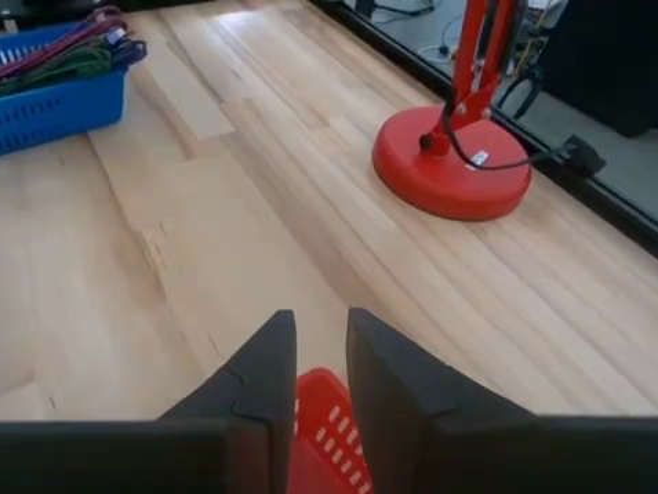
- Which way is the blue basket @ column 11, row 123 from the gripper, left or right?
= left
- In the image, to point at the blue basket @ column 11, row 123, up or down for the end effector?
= up
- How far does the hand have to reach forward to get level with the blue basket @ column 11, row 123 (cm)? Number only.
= 29.9
